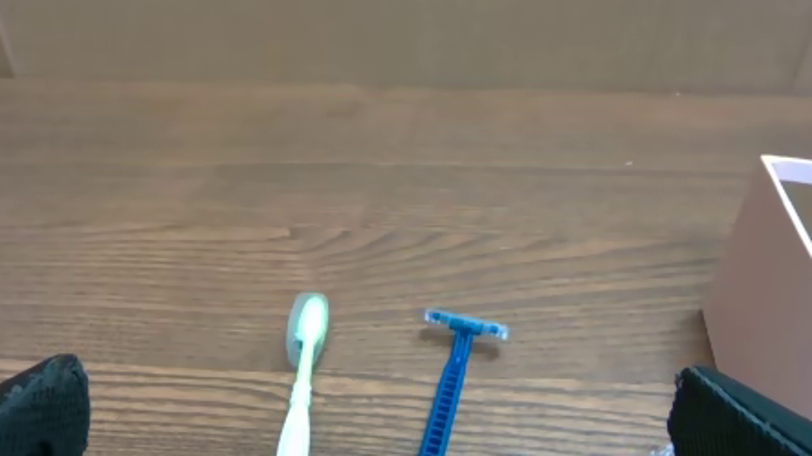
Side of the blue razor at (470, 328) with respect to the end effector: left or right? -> Right.
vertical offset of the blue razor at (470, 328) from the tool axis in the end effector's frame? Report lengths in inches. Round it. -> 5 inches down.
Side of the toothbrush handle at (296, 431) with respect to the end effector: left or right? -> Left.
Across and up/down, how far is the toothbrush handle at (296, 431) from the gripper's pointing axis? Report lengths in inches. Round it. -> 2 inches left / 6 inches down.
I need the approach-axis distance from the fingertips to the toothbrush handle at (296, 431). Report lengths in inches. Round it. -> 4 inches.
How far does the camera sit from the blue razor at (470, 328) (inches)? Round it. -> 12 inches.
